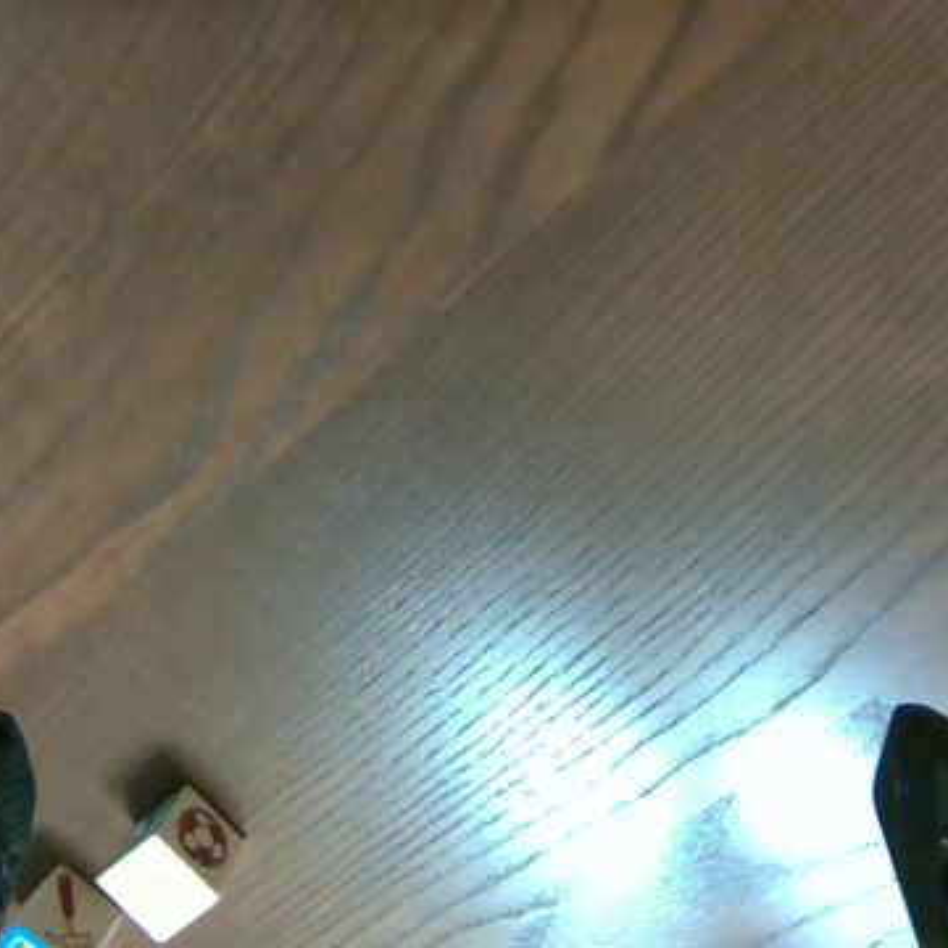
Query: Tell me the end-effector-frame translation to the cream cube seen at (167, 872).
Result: Left by 8.8 cm, down by 16.0 cm and forward by 12.3 cm.
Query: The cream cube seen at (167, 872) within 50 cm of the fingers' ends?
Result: Yes.
